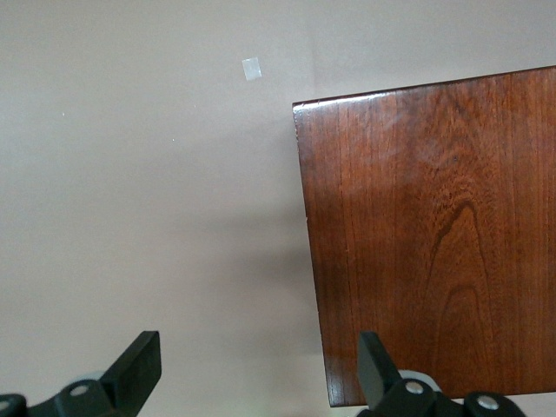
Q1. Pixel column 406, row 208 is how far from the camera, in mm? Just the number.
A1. 328

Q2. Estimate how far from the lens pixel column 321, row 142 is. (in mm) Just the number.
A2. 319

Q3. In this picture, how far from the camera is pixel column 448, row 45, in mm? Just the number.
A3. 482

